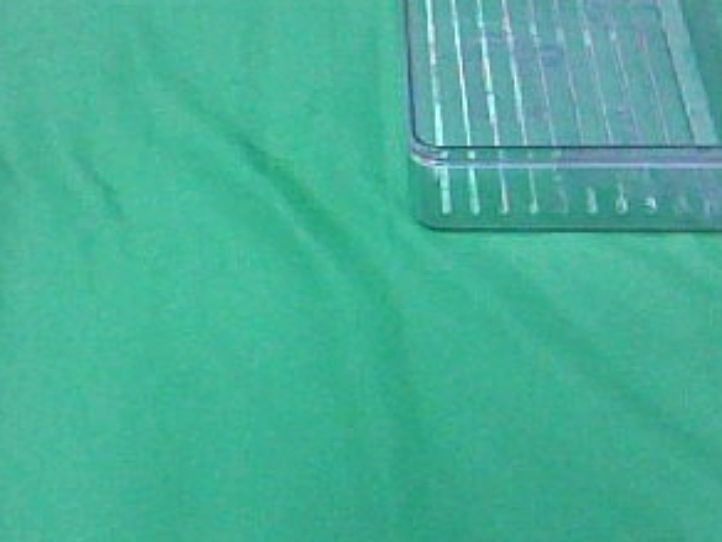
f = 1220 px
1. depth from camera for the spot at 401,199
47.2 centimeters
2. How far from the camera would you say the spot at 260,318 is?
43.6 centimeters
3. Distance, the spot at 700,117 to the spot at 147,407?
25.2 centimeters
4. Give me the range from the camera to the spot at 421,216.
46.6 centimeters
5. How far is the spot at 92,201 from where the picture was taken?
46.6 centimeters
